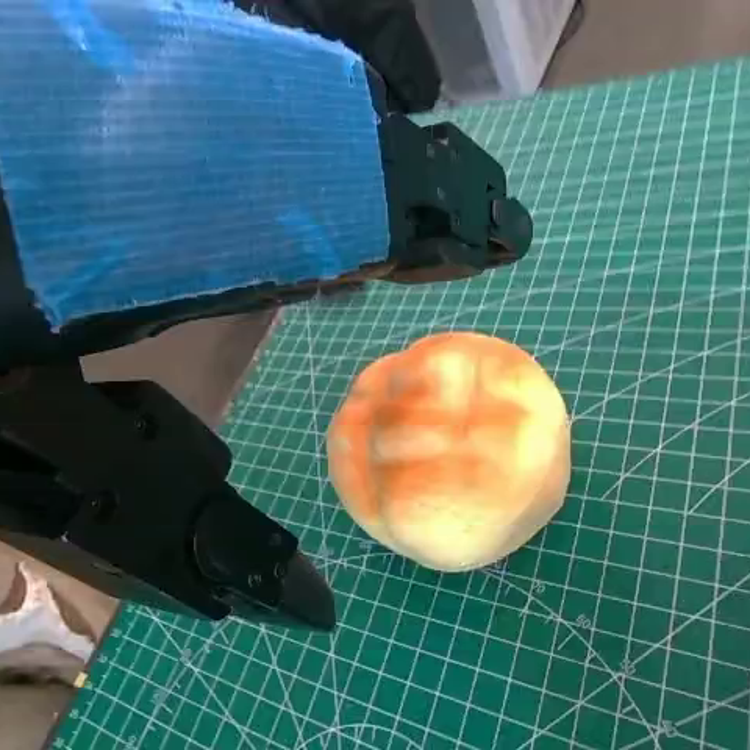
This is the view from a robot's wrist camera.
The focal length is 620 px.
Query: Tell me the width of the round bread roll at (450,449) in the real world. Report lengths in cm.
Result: About 7.4 centimetres.
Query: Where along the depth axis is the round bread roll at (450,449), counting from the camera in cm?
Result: The camera is 16.9 centimetres from the round bread roll at (450,449).
